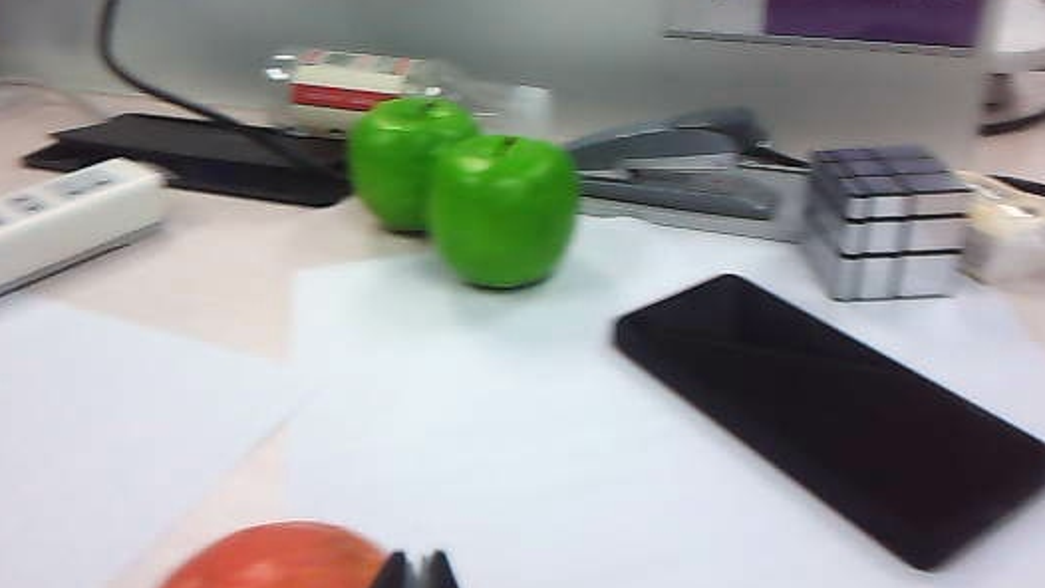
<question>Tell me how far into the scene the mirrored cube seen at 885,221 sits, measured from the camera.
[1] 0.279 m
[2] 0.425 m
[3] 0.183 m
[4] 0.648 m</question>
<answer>[2]</answer>
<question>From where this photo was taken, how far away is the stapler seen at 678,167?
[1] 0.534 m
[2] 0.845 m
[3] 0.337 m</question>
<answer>[1]</answer>
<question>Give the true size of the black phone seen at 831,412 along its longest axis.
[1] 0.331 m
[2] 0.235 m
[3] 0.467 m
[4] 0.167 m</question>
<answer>[4]</answer>
